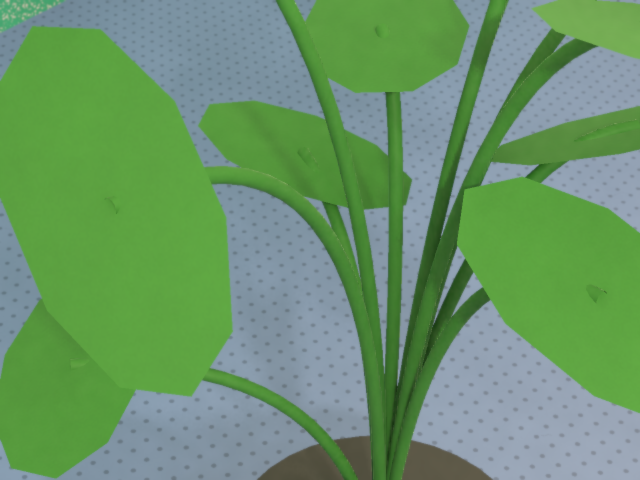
Guess how far the spot at pixel (435, 461) is from the lens. Tell me briefly.
It's roughly 0.485 metres from the lens.
How far does the spot at pixel (516, 261) lie from the point of view of this shot? Tell me briefly.
0.328 metres from the camera.
What is the depth separation between the spot at pixel (94, 225) and the spot at pixel (337, 188), the farther of the two? Tell me briefly.
Roughly 0.144 metres farther from the camera.
